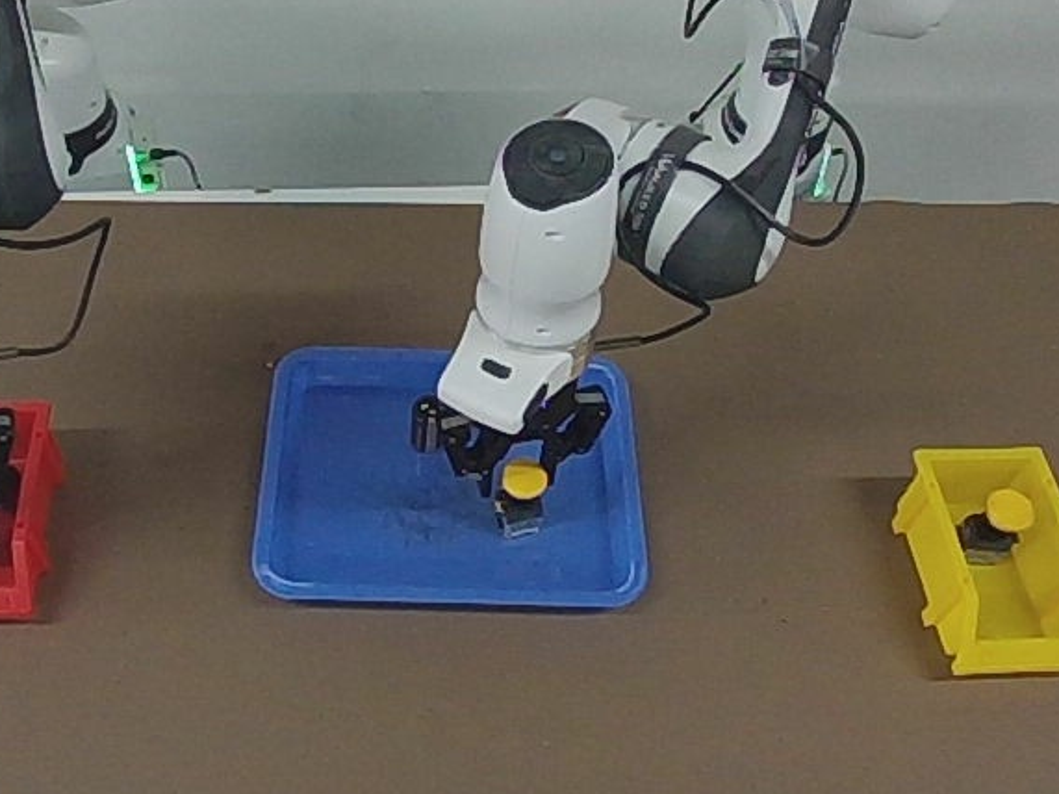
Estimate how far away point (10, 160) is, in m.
0.715
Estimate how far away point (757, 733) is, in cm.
90.6
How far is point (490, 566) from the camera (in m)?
0.987
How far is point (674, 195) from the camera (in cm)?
73.8
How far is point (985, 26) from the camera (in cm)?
183.2
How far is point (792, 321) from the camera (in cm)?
114.8
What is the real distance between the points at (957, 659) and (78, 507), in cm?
75.5
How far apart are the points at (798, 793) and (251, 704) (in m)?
0.433
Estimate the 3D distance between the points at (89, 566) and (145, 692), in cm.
12.9
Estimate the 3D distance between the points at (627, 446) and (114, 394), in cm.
48.6
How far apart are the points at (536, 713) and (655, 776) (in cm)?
10.2
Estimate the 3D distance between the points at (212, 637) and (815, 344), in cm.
65.1
